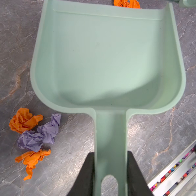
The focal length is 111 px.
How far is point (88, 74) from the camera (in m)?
0.12
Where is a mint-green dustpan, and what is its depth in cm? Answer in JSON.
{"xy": [108, 56], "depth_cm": 12.8}
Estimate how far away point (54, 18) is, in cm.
12.6
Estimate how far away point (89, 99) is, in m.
0.12
